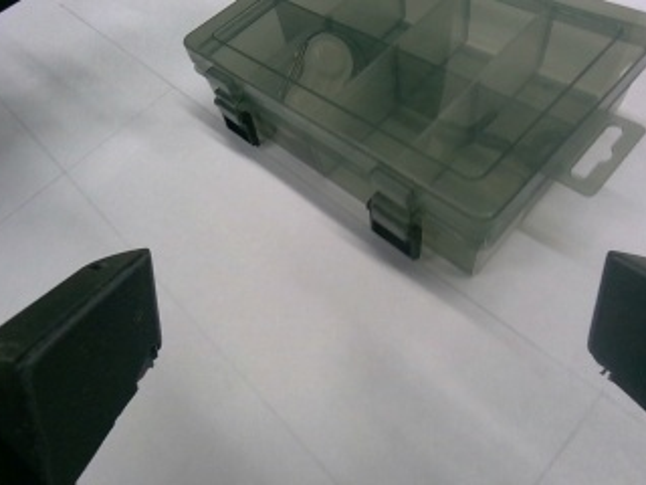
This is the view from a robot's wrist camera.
How far off is the point at 414,292 from the point at 317,391, in cm? Round it. Digits only.
Answer:
6
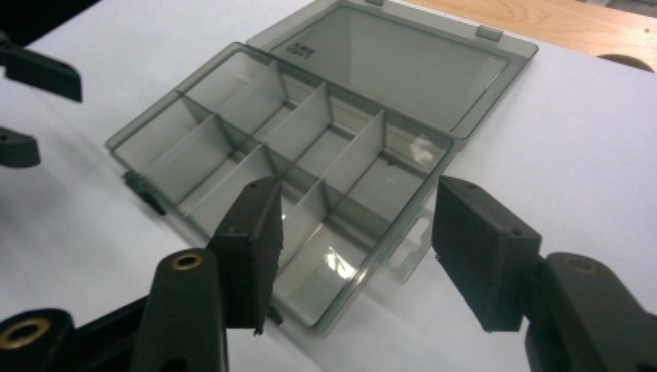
How far off is the point at 530,290 from the point at 68,186, in cm? Round it. Digits only.
Answer:
33
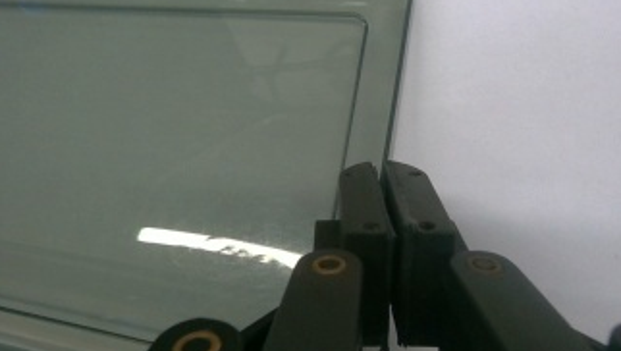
How far off is the point at 83,342 from the point at 594,29, in cm? Round it. Digits only.
Answer:
18
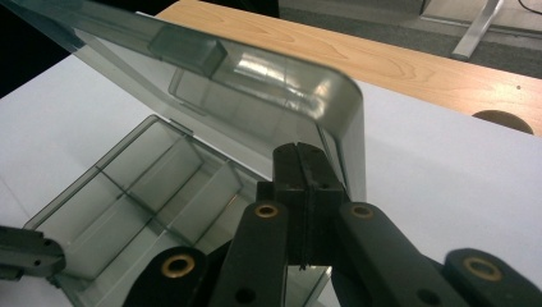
How far off is the point at 50,177 from the point at 483,210, in cm? Round it. Digits only.
Answer:
39
